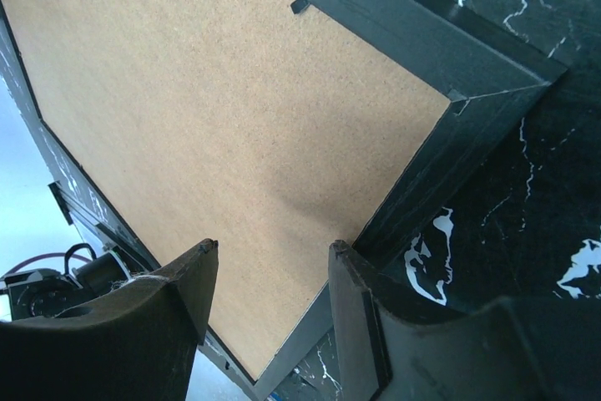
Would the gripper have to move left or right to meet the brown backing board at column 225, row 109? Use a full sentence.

For alignment with the brown backing board at column 225, row 109, the direction of travel is left.

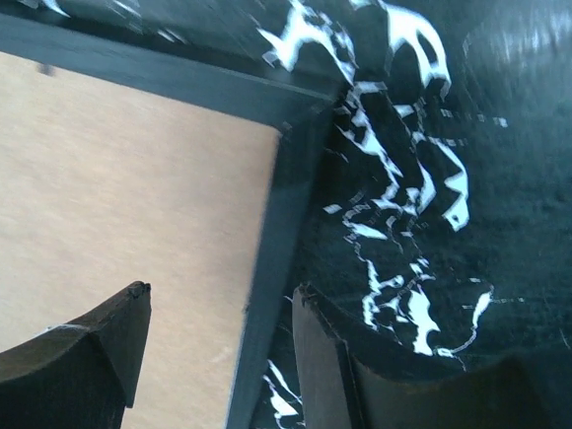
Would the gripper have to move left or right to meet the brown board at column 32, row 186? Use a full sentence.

For alignment with the brown board at column 32, row 186, the direction of travel is left.

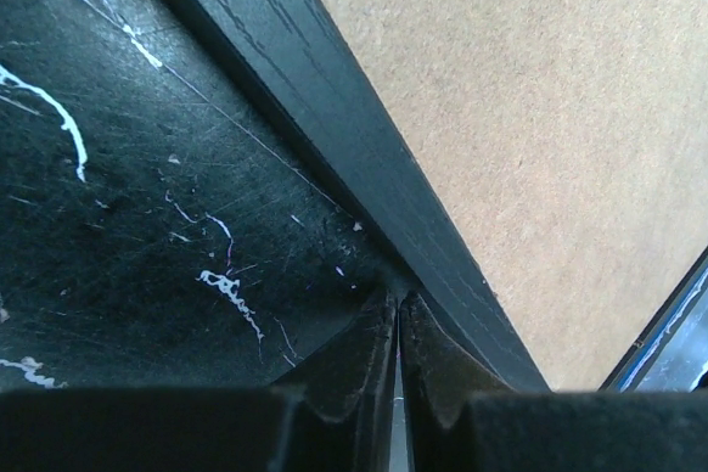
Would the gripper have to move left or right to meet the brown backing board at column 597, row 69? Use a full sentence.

For alignment with the brown backing board at column 597, row 69, the direction of travel is right.

